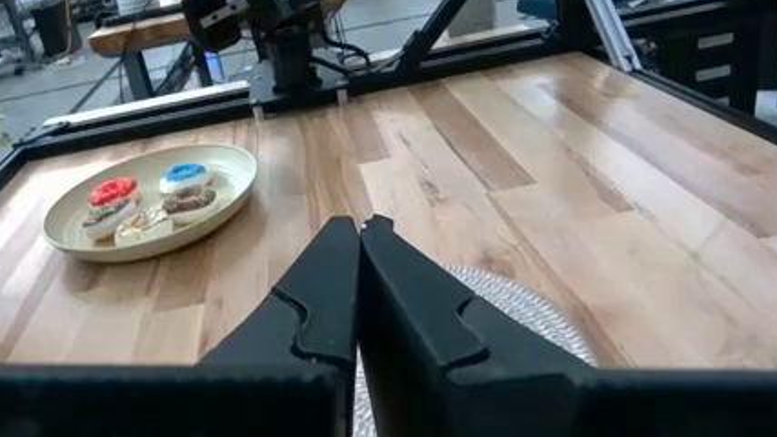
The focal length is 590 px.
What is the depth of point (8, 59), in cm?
407.0
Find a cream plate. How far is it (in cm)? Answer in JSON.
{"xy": [226, 161], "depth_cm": 62.2}
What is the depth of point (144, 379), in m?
0.035
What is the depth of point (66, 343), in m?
0.400
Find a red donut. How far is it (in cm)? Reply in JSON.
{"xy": [117, 188], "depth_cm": 57.8}
